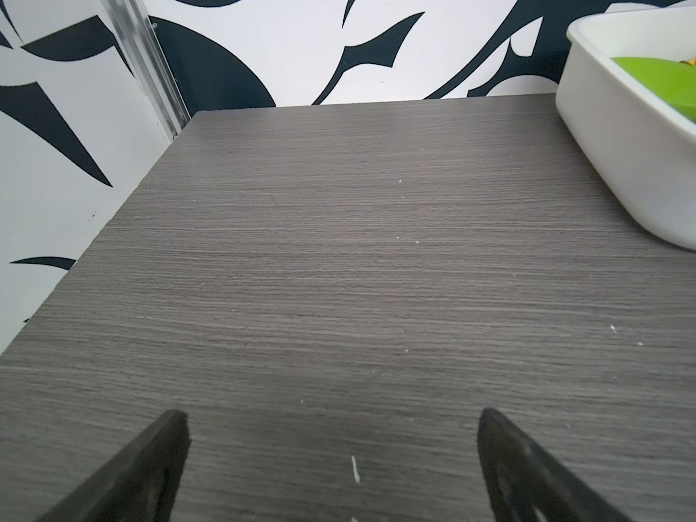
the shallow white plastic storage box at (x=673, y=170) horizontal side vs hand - Right.
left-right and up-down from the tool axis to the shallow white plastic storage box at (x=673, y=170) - Right: 19.9 centimeters, then up: 5.3 centimeters.
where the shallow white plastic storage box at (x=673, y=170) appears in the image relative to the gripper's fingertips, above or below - Above.
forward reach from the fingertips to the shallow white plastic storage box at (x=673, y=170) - 11.1 centimeters.
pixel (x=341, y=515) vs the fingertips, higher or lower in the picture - Lower.
